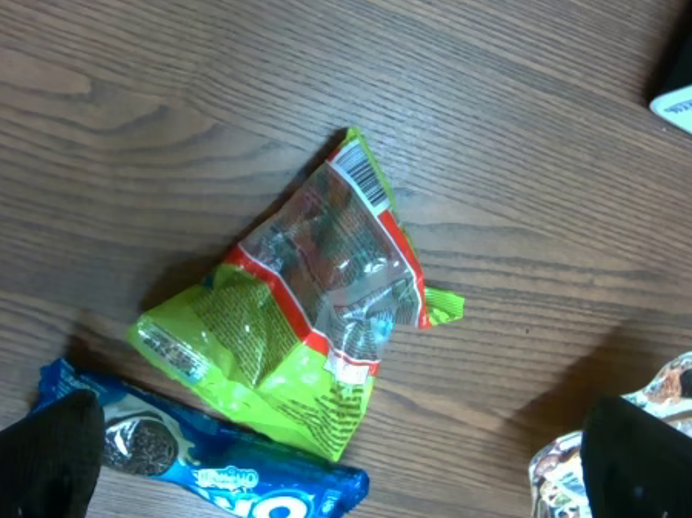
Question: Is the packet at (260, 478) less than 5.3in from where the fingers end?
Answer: no

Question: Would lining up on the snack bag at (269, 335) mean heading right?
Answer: no

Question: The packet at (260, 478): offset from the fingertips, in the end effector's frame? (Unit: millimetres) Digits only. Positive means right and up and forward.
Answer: (-41, -162, 116)

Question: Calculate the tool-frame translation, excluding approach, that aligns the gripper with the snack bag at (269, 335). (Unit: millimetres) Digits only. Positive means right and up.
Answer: (-34, -87)

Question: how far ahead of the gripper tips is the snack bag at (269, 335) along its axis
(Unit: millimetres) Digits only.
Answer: 143

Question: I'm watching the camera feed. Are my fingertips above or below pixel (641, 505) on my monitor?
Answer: above

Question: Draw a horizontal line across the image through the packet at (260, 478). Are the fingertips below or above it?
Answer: above

